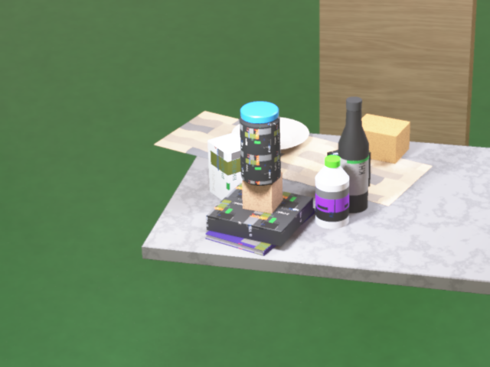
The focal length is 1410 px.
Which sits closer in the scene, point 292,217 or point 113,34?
point 292,217

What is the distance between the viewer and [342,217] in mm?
2706

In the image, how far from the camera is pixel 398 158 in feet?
9.713

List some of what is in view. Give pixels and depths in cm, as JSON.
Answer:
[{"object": "box", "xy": [387, 138], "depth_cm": 293.2}, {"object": "bottle", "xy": [331, 195], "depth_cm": 267.8}]

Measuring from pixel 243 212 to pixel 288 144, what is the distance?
386 millimetres

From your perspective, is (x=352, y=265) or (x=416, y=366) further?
(x=416, y=366)

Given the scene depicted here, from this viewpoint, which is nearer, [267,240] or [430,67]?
[267,240]

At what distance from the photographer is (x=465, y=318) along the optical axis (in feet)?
13.489

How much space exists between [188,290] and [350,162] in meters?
1.654

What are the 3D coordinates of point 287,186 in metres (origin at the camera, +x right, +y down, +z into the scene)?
(0.087, 0.005, 2.874)

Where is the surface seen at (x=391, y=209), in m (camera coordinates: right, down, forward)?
(0.289, 0.051, 2.777)

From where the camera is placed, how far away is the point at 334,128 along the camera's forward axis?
4.528m

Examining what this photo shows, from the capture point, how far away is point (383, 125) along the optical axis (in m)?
2.970

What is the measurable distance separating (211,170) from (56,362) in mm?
1334

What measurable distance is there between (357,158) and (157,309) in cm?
161.7

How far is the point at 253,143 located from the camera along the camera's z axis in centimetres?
260.3

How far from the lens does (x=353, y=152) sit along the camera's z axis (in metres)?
2.703

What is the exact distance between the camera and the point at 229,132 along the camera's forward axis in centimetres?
310.6
